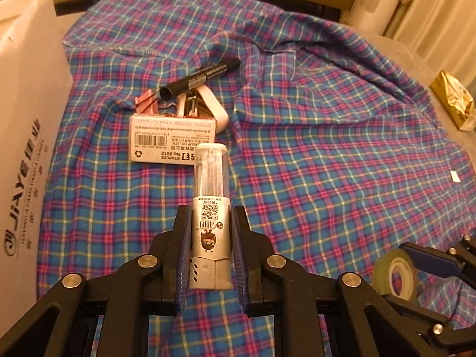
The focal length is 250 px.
The physical width of the white box at (156,138) comes out to 0.04 m.
From one end to the other, the white box at (156,138) is roughly 0.06 m.
